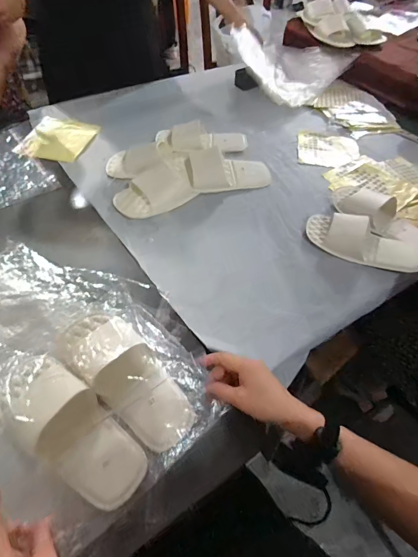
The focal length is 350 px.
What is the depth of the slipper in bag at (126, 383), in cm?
50.2
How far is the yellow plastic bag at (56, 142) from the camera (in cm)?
89.4
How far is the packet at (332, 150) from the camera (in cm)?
96.4
